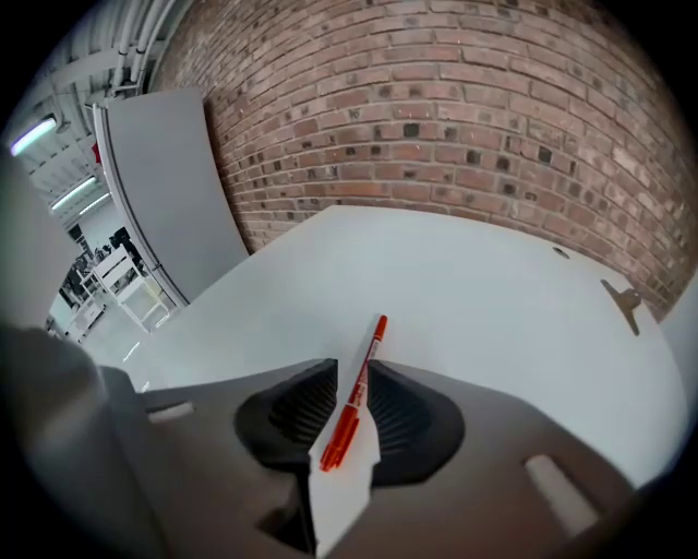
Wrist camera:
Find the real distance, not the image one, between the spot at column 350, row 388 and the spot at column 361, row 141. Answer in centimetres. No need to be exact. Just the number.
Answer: 60
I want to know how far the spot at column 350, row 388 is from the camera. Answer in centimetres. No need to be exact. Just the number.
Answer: 15
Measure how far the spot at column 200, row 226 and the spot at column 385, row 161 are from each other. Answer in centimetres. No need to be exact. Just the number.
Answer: 96
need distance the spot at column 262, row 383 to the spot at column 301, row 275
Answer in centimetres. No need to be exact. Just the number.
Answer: 23
